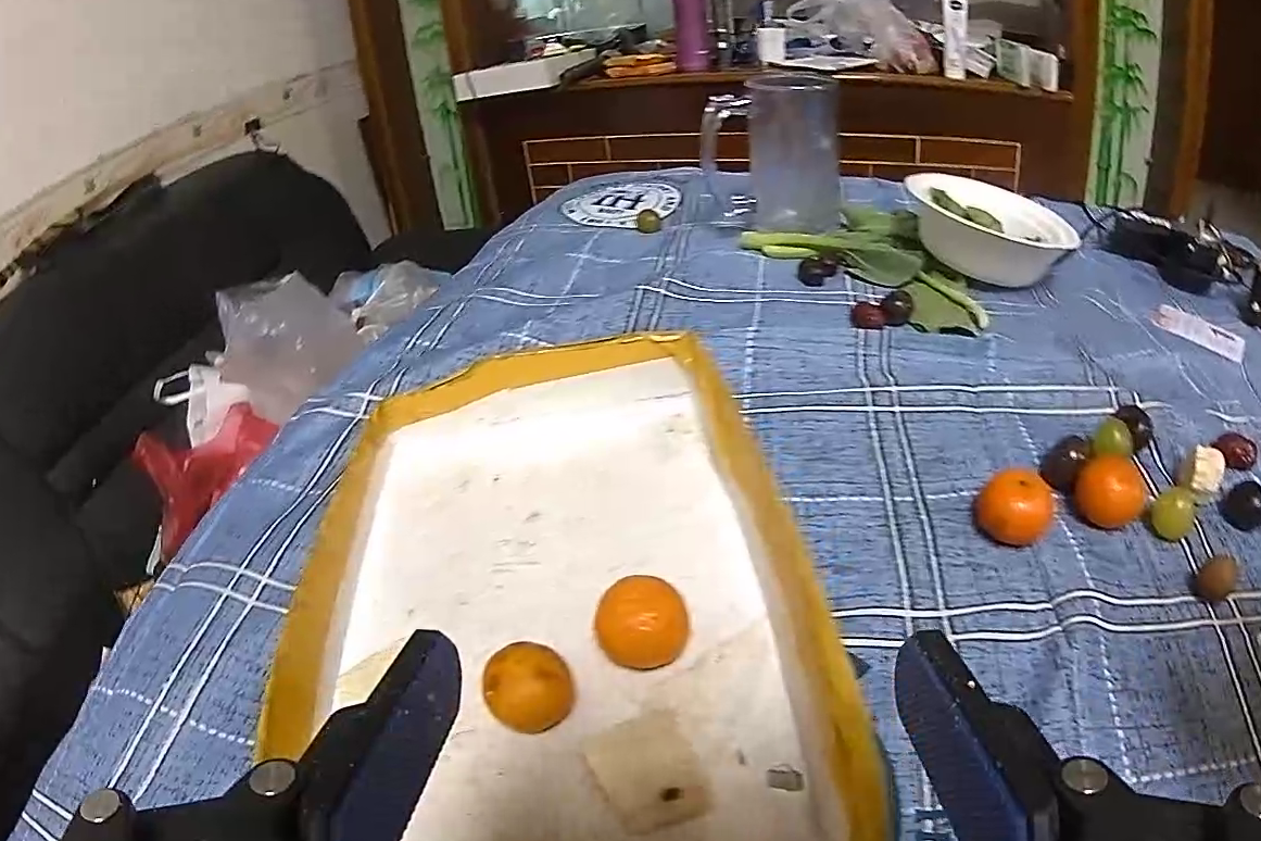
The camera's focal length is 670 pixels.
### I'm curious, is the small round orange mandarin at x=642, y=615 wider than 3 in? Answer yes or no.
No.

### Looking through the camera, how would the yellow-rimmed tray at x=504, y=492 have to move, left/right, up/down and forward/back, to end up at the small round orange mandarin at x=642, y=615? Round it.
Right 3 in, down 1 in and back 4 in.

